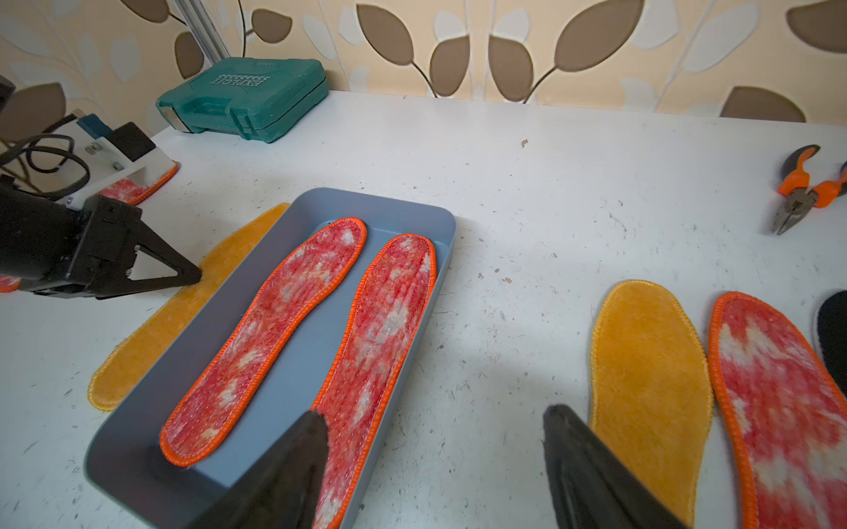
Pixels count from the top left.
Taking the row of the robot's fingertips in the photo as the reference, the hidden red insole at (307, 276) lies above it.
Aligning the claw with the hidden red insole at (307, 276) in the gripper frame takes 5.1 inches to the left and 2.5 inches down.
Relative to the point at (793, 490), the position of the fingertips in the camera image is higher.
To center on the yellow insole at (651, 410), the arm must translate right.
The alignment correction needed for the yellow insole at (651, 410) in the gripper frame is 5.9 inches to the right and 3.5 inches down.
